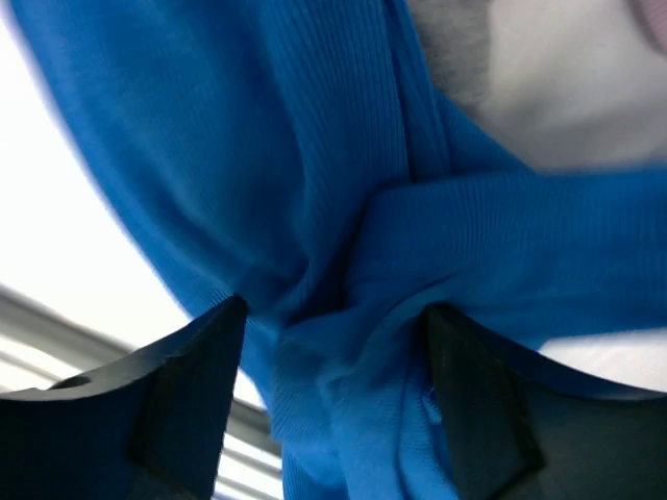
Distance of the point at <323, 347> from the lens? ~4.8 in
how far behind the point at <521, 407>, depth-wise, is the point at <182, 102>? ~1.3 in
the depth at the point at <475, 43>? ~4.5 in
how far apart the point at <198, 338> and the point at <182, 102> ~2.3 in
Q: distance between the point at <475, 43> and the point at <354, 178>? ~2.1 in
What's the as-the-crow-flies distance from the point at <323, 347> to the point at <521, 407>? ~2.5 in
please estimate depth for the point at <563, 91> ~4.7 in
